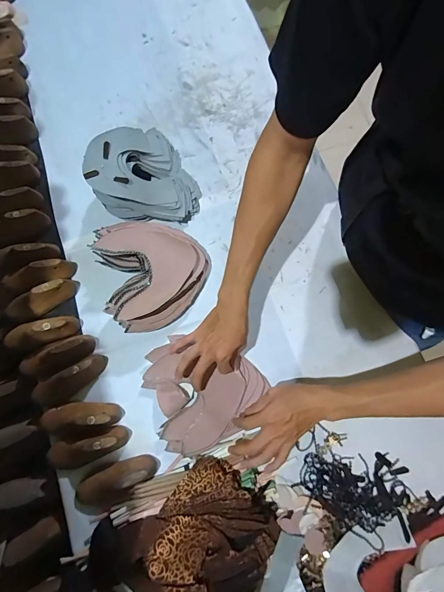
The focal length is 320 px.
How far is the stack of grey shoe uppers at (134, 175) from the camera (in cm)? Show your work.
Endpoints: (83, 177), (192, 177)
Real span ≈ 21.2 cm
Apparent span = 192 - 83 = 109 px
Depth = focal length * real span / apparent span = 320 * 21.2 / 109 = 62.2 cm
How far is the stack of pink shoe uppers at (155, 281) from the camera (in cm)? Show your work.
Endpoints: (98, 262), (210, 262)
Real span ≈ 21.1 cm
Apparent span = 210 - 98 = 112 px
Depth = focal length * real span / apparent span = 320 * 21.1 / 112 = 60.3 cm
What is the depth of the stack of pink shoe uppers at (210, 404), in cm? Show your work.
Endpoints: (142, 385), (270, 385)
Real span ≈ 23.1 cm
Apparent span = 270 - 142 = 128 px
Depth = focal length * real span / apparent span = 320 * 23.1 / 128 = 57.8 cm
